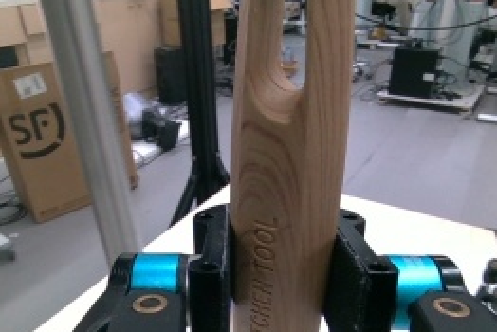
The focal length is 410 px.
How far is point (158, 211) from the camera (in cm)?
194.3
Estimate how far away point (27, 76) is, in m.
1.596
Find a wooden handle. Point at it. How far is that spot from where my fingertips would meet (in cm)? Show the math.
Where the fingertips would meet: pixel (270, 247), depth ≈ 11.4 cm
Wooden handle: pixel (289, 122), depth ≈ 7.8 cm
Forward = object depth - fingertip depth = 7.8 - 11.4 = -3.6 cm
Right of the fingertips ≈ 0.1 cm
Down from the fingertips ≈ -2.6 cm
Total distance = √(forward² + right² + down²) = √((-3.6)² + 0.1² + (-2.6)²) = 4.4 cm
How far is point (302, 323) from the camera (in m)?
0.096
